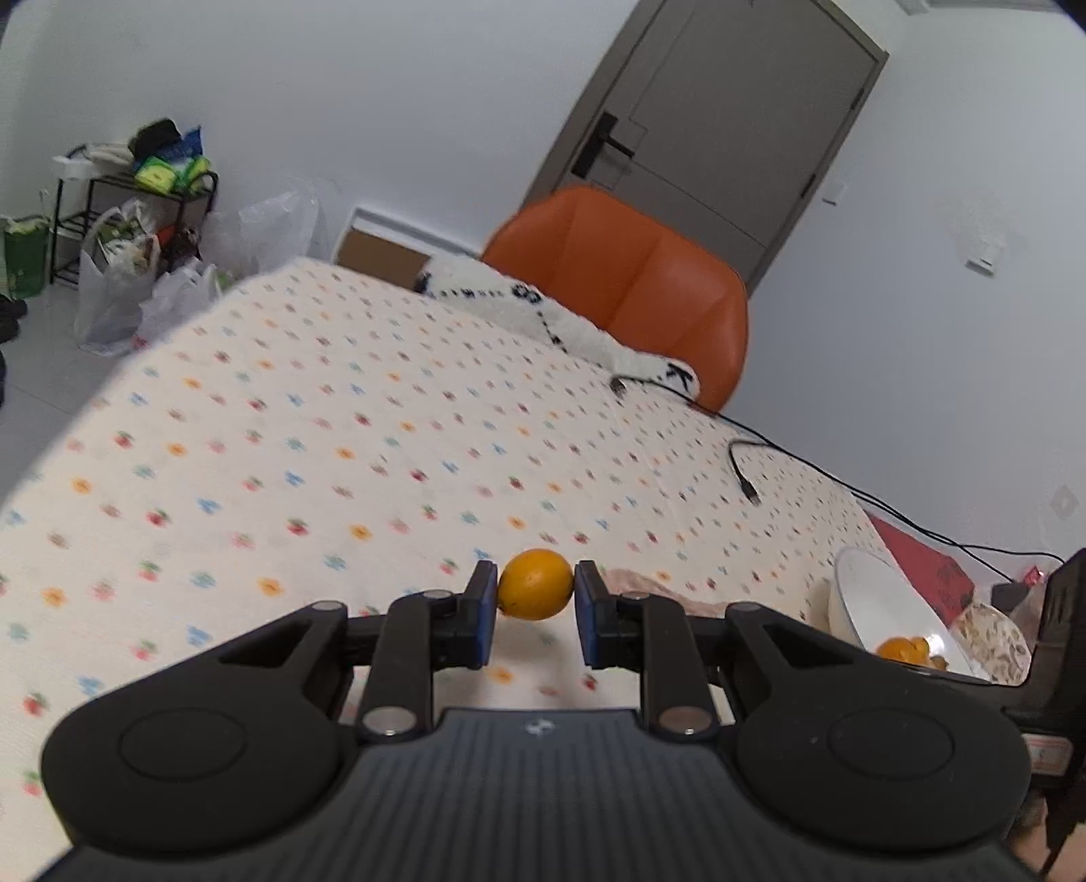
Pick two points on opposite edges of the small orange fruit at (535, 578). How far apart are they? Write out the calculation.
True size ≈ 2.2 cm
Edge pixels: (535, 549), (535, 621)
Apparent size = 621 - 549 = 72 px
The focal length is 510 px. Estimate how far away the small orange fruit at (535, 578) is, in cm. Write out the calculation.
Distance = focal length * true size / apparent size = 510 * 2.2 / 72 = 15.6 cm
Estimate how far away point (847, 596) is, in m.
0.32
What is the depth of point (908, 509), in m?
0.91
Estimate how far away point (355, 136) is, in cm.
125.9
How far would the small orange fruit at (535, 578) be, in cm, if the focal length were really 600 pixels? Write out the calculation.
Distance = focal length * true size / apparent size = 600 * 2.2 / 72 = 18.3 cm
